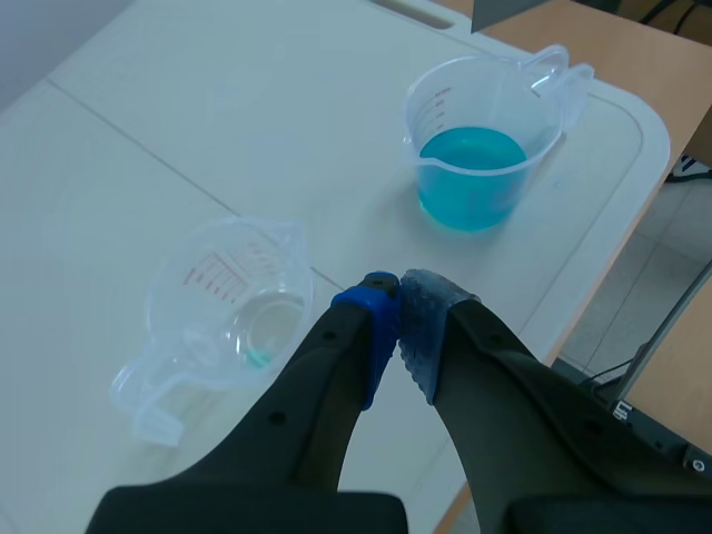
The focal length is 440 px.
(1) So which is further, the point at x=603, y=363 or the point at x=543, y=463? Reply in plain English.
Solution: Between the point at x=603, y=363 and the point at x=543, y=463, the one lying at greater depth is the point at x=603, y=363.
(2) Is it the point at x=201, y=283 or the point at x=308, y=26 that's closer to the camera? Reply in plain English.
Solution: Depth-wise, of the point at x=201, y=283 and the point at x=308, y=26, the nearer is the point at x=201, y=283.
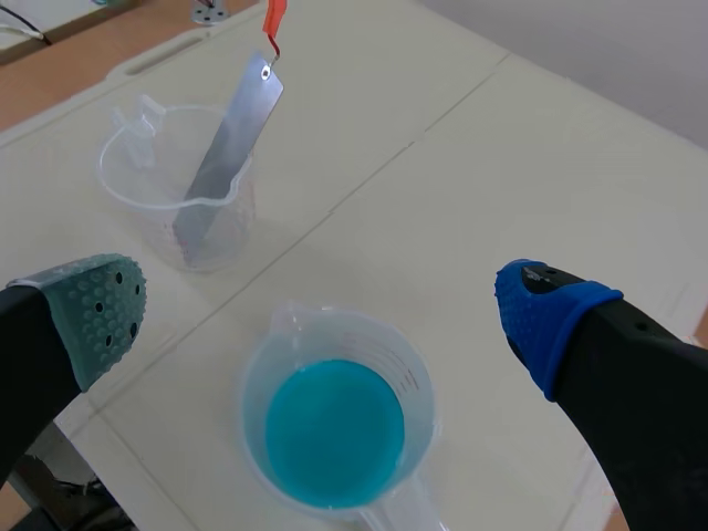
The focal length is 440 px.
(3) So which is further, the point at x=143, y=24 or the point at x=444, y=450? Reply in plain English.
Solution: Between the point at x=143, y=24 and the point at x=444, y=450, the one lying at greater depth is the point at x=143, y=24.
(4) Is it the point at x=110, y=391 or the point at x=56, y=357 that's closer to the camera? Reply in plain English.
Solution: Depth-wise, of the point at x=110, y=391 and the point at x=56, y=357, the nearer is the point at x=56, y=357.
